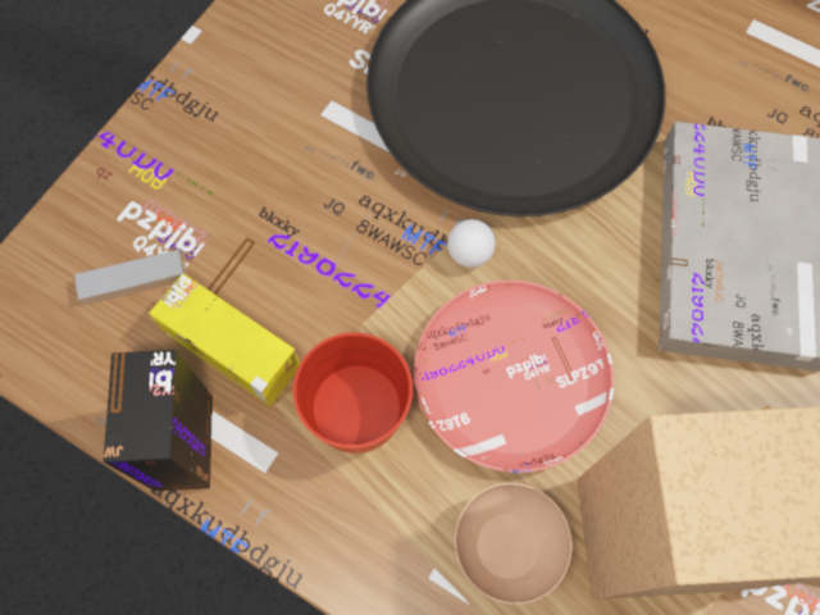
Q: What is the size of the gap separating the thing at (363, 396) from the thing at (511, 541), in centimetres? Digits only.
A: 7.4
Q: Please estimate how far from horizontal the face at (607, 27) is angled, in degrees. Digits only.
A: 21
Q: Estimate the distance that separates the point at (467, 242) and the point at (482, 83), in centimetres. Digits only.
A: 18.3
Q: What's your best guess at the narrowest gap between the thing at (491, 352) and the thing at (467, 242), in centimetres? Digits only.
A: 1.7
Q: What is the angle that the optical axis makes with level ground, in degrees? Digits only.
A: 69
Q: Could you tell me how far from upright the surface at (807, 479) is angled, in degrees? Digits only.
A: 90
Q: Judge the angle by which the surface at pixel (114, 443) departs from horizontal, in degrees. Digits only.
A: 0
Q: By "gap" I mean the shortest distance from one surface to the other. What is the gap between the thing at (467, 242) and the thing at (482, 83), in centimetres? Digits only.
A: 1.2
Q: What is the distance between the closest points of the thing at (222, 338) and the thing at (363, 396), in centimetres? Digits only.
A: 1.7
